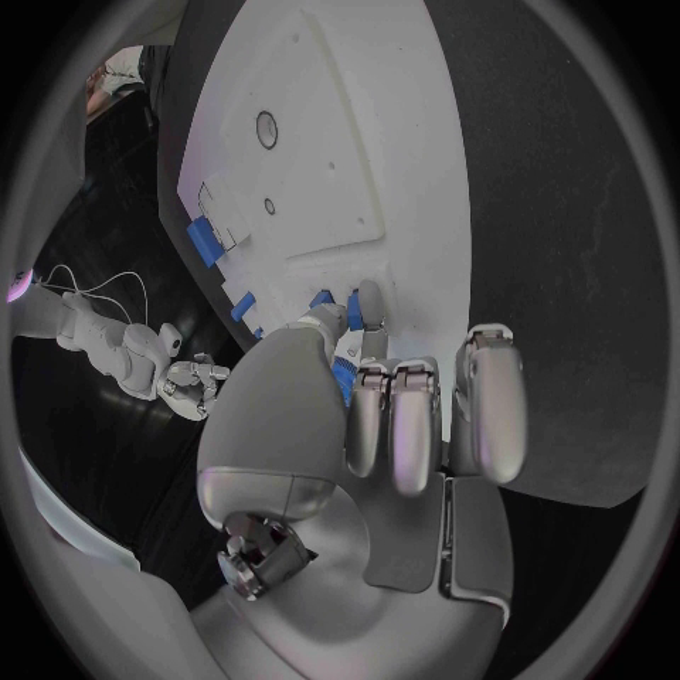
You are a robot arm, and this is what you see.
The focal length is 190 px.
Query: From where this photo was taken, how far away is the peg @ [344, 371]? (in cm) Just the number.
Result: 22.6
Query: How far off is pixel [411, 193] from pixel [466, 261]? (in cm) Just the number.
Result: 4.1
